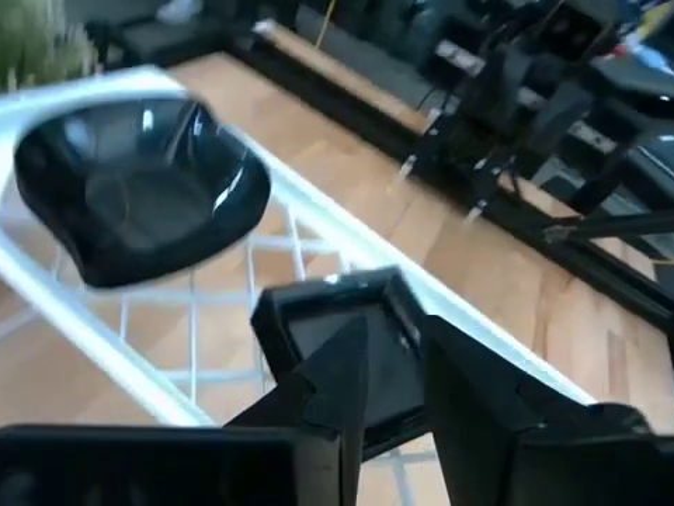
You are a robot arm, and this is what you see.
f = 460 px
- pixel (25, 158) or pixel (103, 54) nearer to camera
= pixel (25, 158)
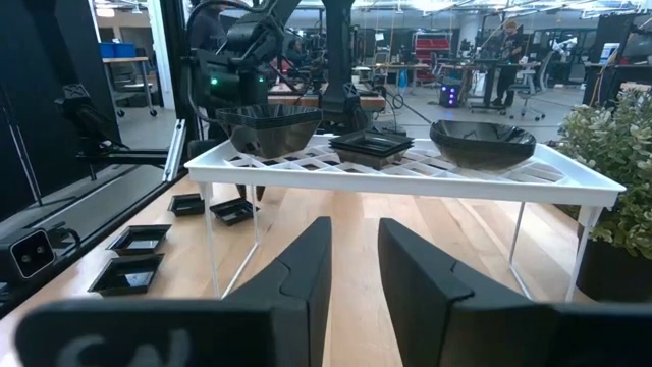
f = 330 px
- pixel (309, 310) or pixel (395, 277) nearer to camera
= pixel (309, 310)
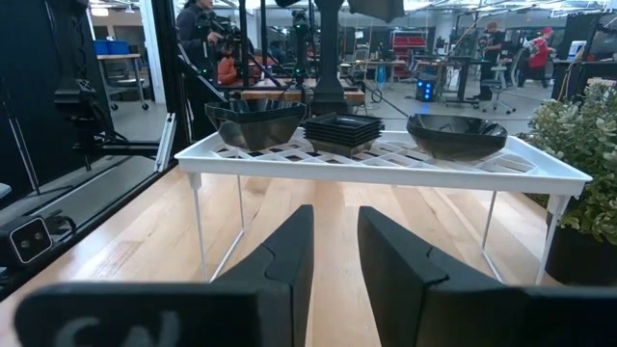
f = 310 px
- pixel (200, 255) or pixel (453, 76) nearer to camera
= pixel (200, 255)
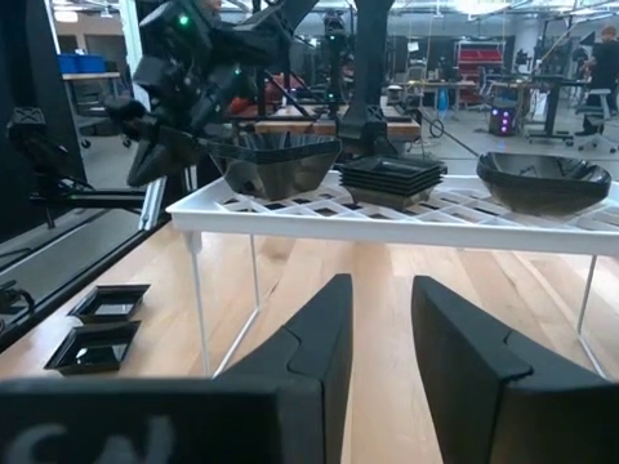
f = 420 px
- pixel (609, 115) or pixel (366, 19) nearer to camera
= pixel (366, 19)
